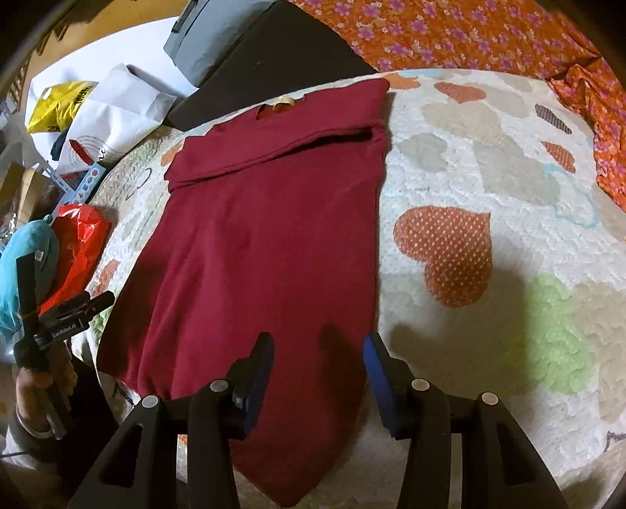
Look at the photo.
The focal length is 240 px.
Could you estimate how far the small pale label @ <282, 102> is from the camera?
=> Depth: 0.355 metres.
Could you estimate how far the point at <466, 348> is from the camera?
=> Depth: 0.131 metres.
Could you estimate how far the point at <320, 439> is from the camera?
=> Depth: 0.129 metres.
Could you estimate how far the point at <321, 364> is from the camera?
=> Depth: 0.152 metres.
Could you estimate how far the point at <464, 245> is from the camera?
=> Depth: 0.163 metres.
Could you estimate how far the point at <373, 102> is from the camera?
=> Depth: 0.236 metres.
